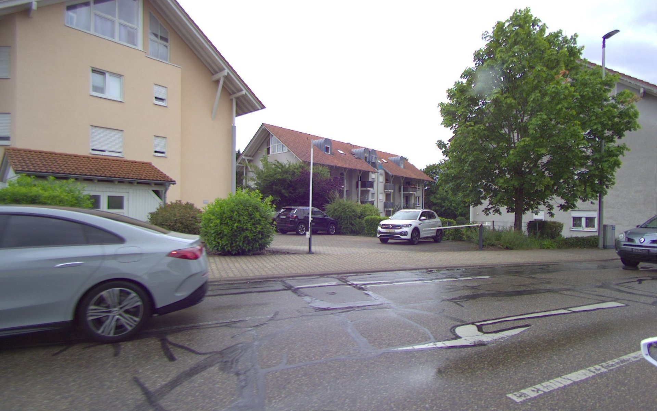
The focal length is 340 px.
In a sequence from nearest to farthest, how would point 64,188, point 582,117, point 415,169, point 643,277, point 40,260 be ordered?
point 40,260, point 643,277, point 64,188, point 582,117, point 415,169

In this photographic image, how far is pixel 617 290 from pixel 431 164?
204ft

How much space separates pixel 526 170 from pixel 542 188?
1.39 metres

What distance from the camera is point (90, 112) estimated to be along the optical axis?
16525 mm

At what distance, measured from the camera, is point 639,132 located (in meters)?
21.3

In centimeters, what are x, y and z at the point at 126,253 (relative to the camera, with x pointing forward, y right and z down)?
(370, -224, 48)

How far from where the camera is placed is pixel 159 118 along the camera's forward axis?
1905 cm

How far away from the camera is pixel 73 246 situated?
3547 mm

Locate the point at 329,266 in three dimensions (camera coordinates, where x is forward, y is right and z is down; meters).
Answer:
(8.29, -0.04, 1.39)

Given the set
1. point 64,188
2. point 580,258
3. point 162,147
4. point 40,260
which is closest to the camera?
point 40,260

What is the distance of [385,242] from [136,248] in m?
11.4

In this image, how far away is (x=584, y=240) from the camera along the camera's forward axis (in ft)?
50.2

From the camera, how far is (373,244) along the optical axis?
42.6 feet

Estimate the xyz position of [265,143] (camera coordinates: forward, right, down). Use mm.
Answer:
(44931, -8789, -8233)

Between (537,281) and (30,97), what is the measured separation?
20.2 m

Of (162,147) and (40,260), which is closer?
(40,260)

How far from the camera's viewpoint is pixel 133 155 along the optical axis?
59.1ft

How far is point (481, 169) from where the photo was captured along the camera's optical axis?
671 inches

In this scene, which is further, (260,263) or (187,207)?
(187,207)

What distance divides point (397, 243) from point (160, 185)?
10118 millimetres

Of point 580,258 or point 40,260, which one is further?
point 580,258

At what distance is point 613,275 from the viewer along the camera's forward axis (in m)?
8.02

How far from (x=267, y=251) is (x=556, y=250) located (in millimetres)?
10720
